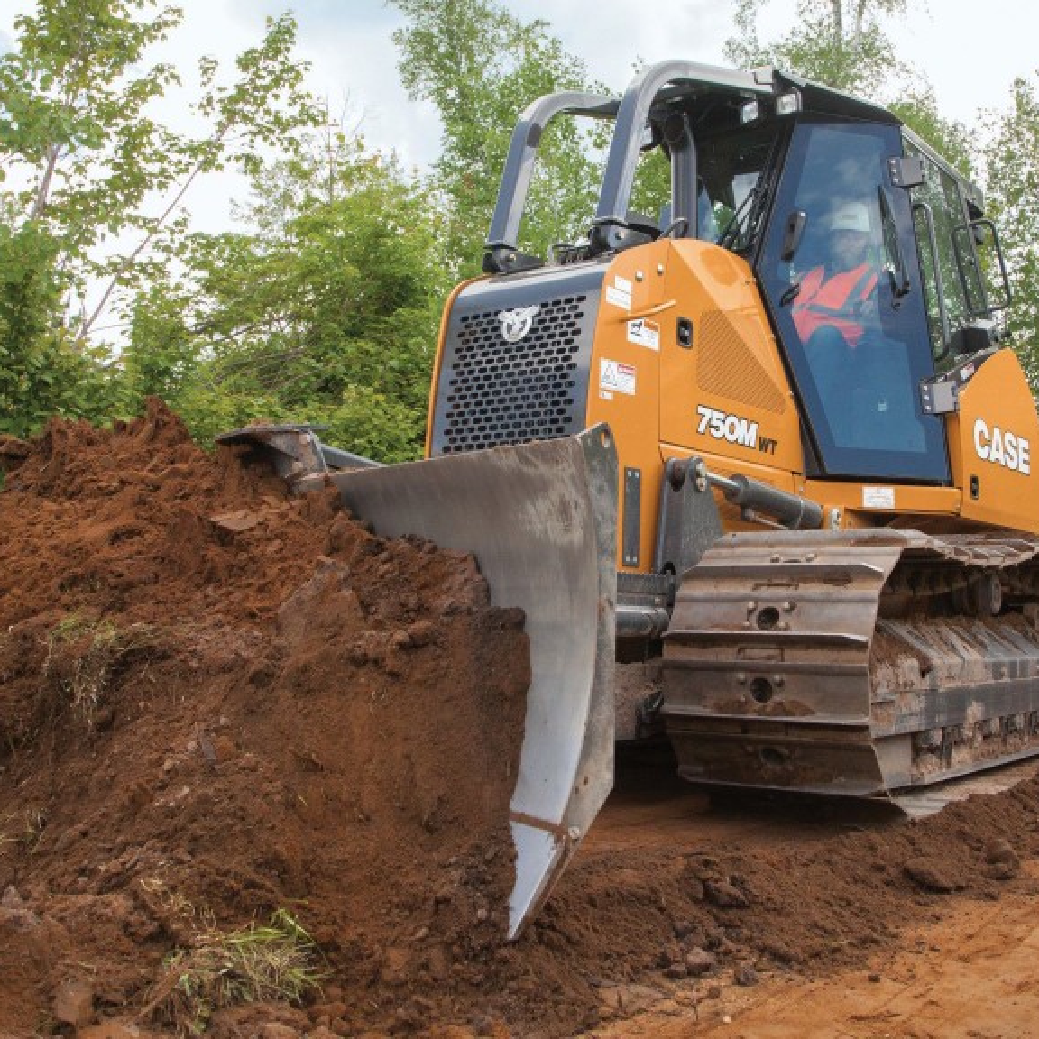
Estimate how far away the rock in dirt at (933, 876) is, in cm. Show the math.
Edges: (905, 862), (953, 892)
Actual span ≈ 18.6 cm
Span in pixels = √((953 − 905)² + (892 − 862)²) = 57 px
Focal length ≈ 1210 px
Distance = focal length × actual span ÷ span in pixels = 1210 × 18.6 ÷ 57 = 394.8 cm
